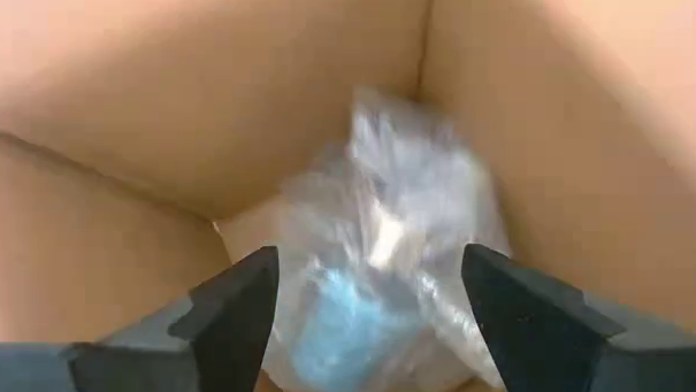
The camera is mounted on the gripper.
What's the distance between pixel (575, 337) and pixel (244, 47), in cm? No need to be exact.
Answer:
14 cm
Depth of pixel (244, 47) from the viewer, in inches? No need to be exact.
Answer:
6 in
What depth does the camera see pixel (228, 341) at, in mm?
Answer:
68 mm
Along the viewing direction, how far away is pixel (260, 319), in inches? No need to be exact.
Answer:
3 in
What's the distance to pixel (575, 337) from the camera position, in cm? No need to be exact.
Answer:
6 cm
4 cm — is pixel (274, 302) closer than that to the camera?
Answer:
no
